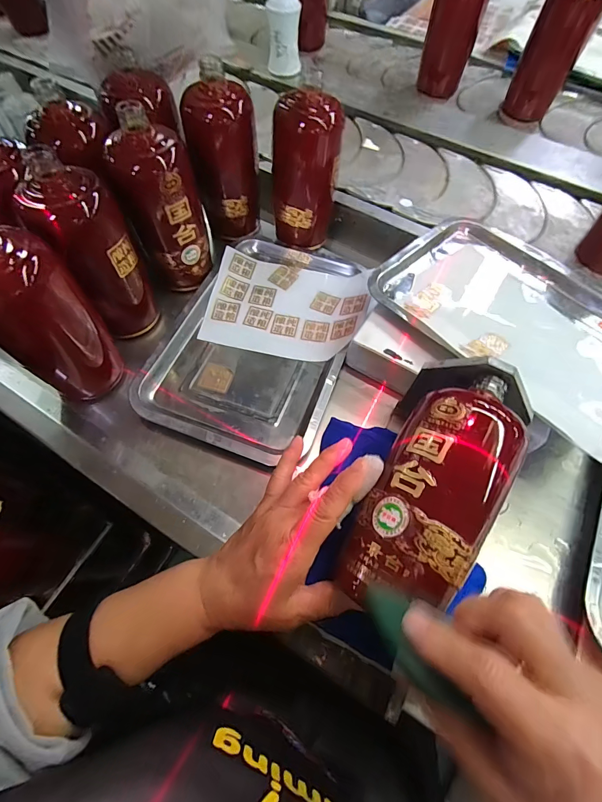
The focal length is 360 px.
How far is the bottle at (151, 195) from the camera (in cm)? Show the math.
Opposite edges: (122, 100), (199, 285)
Physical size ≈ 22.5 cm
Apparent size = √((199 - 122)² + (285 - 100)²) = 200 px
Depth = focal length · physical size / apparent size = 360 · 22.5 / 200 = 40.5 cm
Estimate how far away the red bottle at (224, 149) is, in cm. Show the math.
Opposite edges: (205, 57), (242, 239)
Physical size ≈ 23.7 cm
Apparent size = √((242 - 205)² + (239 - 57)²) = 186 px
Depth = focal length · physical size / apparent size = 360 · 23.7 / 186 = 45.9 cm
